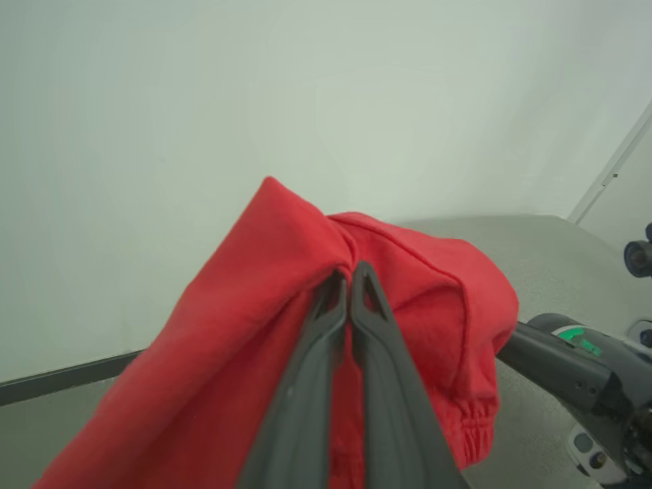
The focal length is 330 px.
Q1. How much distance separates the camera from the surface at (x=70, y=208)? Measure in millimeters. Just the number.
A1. 424

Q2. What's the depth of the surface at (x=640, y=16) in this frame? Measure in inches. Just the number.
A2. 29.2

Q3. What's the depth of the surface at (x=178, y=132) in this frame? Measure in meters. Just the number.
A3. 0.440

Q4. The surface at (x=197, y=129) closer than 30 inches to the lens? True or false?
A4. true

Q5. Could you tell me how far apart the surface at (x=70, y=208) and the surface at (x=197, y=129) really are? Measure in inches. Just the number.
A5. 7.4

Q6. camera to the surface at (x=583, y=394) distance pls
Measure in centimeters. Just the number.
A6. 13.7

